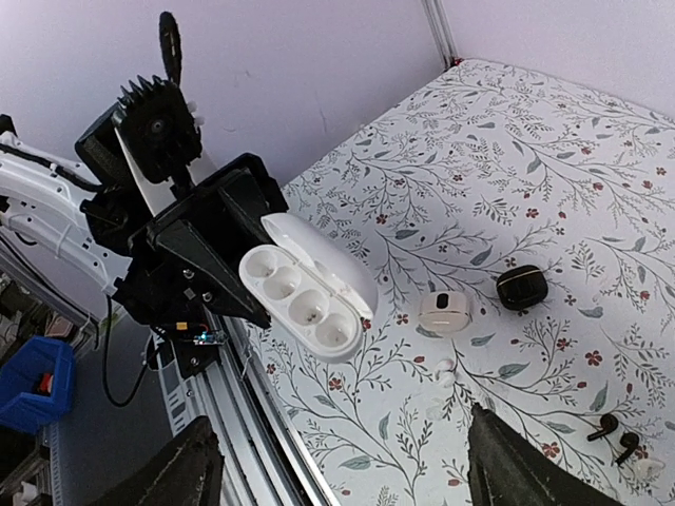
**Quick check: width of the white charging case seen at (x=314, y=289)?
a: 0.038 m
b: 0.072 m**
a

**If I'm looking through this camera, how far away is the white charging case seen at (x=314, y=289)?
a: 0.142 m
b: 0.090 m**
a

